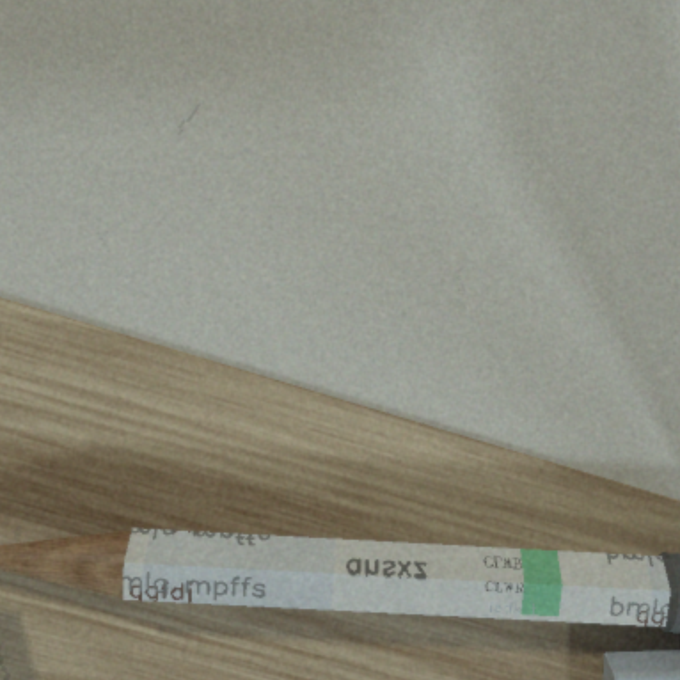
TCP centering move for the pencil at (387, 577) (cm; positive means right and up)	+0.2, +0.4
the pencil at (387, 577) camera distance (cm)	11.8
